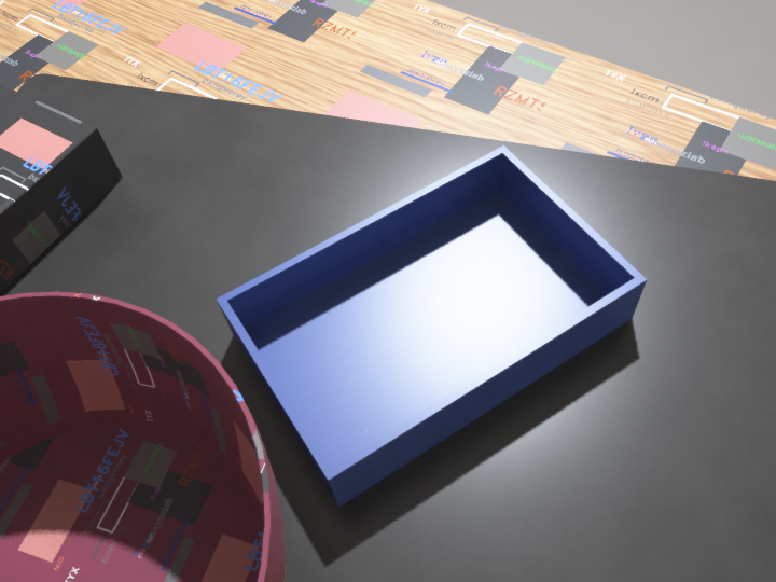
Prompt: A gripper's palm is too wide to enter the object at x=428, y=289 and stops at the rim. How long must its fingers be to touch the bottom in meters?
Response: 0.04 m

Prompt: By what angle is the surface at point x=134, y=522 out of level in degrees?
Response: 0°

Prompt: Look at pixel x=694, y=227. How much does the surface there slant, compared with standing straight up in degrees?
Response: 90°

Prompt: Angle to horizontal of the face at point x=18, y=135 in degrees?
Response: 0°

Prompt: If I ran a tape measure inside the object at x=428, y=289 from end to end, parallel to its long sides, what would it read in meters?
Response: 0.20 m

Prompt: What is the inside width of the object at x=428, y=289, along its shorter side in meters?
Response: 0.12 m

